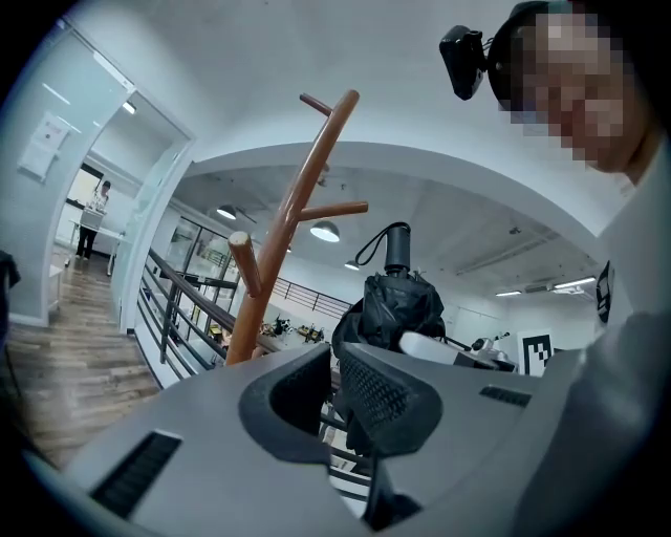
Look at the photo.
1. What's the depth of the spot at (341, 295) in this frame, in centimeters? Round it.
Approx. 673 centimeters.
2. How far away does the rack at (284, 231) sit from the point where this was shot, in centimeters? Round it.
Approx. 19 centimeters.
3. I want to know how far the umbrella at (393, 304) is from the spot at (416, 183). I need it in centimeters. Round it.
Approx. 307 centimeters.
4. Depth of the umbrella at (393, 304) from the viewer, in centimeters? Round it.
Approx. 17 centimeters.
5. More than 140 centimeters between the camera and the spot at (457, 223)? (Y/N)
Y.
6. Is the spot at (416, 183) located more distant from the camera compared to the spot at (440, 366)? (Y/N)
Y.
7. So how far away from us is the spot at (345, 299) in this picture, in centimeters? Round it.
Approx. 668 centimeters.
8. Do you think the spot at (458, 173) or the spot at (212, 155) is closer to the camera?
The spot at (458, 173).
